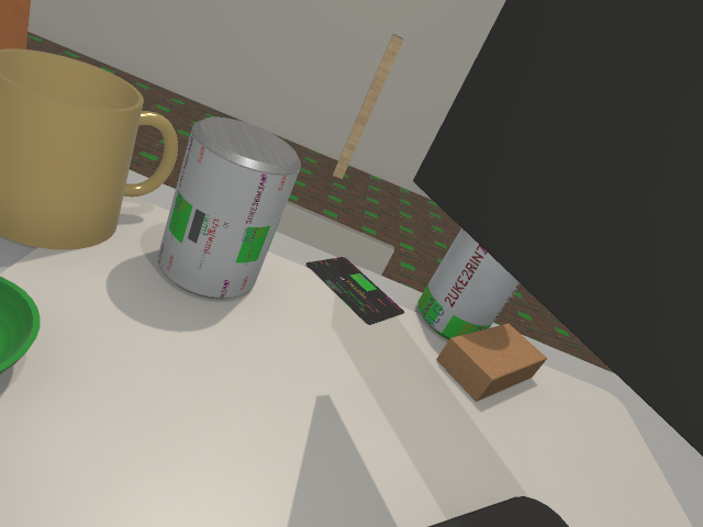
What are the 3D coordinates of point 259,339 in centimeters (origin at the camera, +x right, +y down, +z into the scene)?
(-6.3, 5.2, 34.0)

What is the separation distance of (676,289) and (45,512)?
0.859 feet

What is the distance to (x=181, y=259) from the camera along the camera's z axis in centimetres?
33.7

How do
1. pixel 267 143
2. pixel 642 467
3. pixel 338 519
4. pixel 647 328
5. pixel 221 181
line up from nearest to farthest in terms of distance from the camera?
pixel 647 328, pixel 338 519, pixel 221 181, pixel 267 143, pixel 642 467

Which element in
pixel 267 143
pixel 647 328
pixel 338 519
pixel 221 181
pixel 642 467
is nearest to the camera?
pixel 647 328

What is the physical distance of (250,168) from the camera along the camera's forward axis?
302mm

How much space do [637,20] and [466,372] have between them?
26.2 cm

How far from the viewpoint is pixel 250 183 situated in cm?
30.8

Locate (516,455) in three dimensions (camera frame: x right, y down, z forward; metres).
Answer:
(0.117, 0.135, 0.351)

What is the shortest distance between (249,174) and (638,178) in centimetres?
20.7

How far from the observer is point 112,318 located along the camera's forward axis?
30.2 cm

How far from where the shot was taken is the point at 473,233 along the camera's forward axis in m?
0.26

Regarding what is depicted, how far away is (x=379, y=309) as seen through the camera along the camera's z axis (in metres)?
0.43

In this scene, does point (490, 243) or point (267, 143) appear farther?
point (267, 143)

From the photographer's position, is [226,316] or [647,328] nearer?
[647,328]

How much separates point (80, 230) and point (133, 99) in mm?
97

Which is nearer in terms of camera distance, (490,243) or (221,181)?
(490,243)

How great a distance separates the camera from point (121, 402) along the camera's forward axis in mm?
258

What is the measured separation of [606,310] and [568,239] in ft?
0.11

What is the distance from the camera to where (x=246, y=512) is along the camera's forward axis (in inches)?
9.32

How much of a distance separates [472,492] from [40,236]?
319 mm

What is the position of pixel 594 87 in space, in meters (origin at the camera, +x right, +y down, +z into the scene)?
(0.105, -0.076, 0.214)

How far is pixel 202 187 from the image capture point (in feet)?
1.02
